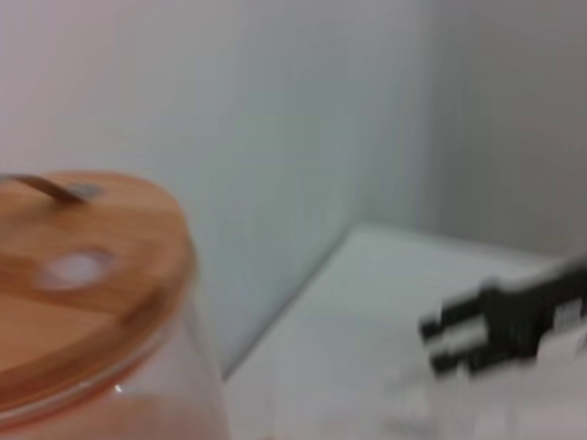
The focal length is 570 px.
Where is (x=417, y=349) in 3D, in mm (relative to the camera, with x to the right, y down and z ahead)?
(138, 145, 639)

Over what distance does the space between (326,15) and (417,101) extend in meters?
0.36

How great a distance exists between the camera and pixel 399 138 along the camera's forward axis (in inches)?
36.86

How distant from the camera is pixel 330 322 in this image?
0.69m

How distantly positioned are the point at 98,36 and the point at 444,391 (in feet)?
1.50

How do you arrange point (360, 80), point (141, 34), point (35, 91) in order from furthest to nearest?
point (360, 80), point (141, 34), point (35, 91)

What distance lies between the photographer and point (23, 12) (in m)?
0.33

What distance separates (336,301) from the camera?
2.373 ft

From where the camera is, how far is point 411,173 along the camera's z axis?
1.02 metres

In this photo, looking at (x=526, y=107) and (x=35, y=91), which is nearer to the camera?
(x=35, y=91)

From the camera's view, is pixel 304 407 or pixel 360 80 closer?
pixel 304 407

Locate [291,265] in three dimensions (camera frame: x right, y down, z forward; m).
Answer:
(-0.002, 0.056, 0.694)

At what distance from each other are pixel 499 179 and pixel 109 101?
2.807 feet

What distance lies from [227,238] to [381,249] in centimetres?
31.4

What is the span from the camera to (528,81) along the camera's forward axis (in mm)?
991

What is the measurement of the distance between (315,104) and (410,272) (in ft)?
0.87

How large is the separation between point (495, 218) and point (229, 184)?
0.72m

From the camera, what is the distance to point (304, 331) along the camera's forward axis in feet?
2.22

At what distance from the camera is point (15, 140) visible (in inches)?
13.61

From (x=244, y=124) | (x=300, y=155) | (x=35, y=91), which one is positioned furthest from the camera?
(x=300, y=155)

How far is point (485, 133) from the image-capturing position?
106.2 cm

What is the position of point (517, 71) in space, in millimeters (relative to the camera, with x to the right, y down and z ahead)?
(384, -255, 994)

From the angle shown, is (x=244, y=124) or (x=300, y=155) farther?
(x=300, y=155)
